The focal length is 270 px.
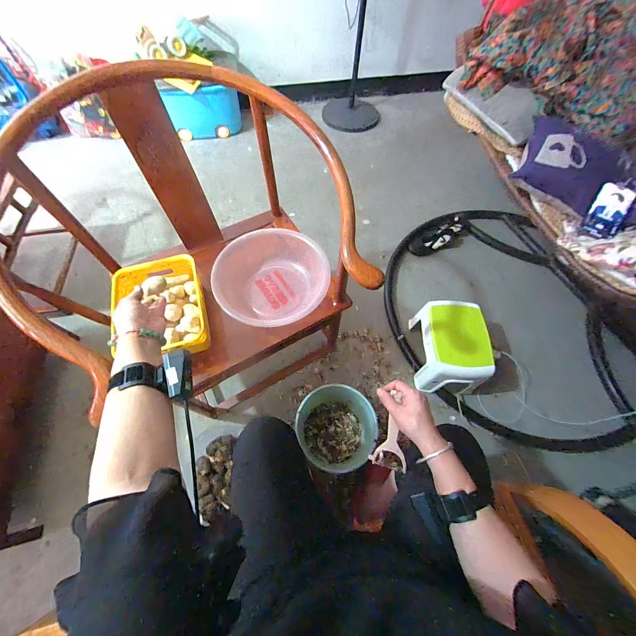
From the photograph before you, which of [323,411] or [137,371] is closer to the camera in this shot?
[137,371]

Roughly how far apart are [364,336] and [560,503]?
731 mm

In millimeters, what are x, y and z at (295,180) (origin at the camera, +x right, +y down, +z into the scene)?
(-132, -799, 1567)

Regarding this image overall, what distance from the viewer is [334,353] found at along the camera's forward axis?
1.098m

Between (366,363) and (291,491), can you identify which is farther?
(366,363)

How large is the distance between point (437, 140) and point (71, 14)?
2.150 m

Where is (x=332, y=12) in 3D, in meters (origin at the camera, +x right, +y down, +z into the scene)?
(0.085, -1.773, 1.566)

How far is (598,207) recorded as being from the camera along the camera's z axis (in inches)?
28.28

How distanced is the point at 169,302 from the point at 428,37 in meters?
2.420

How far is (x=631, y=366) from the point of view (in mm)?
1052

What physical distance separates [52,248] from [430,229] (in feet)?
5.891

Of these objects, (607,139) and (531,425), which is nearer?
(607,139)

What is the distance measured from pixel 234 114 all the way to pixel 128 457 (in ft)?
6.589

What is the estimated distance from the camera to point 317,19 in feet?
5.250

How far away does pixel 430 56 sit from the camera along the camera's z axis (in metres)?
1.873

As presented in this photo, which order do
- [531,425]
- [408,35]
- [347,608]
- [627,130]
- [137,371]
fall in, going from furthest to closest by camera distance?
[408,35]
[531,425]
[627,130]
[347,608]
[137,371]

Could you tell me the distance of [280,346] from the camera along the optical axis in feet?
2.532

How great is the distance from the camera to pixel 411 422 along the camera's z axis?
461mm

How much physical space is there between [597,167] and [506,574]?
1.010m

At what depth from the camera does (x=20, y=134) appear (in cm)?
49.2

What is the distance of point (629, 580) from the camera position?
40.4 centimetres

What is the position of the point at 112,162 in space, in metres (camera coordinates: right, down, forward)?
(-1.266, -0.961, 1.663)

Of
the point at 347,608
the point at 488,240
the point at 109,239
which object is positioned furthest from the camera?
the point at 488,240
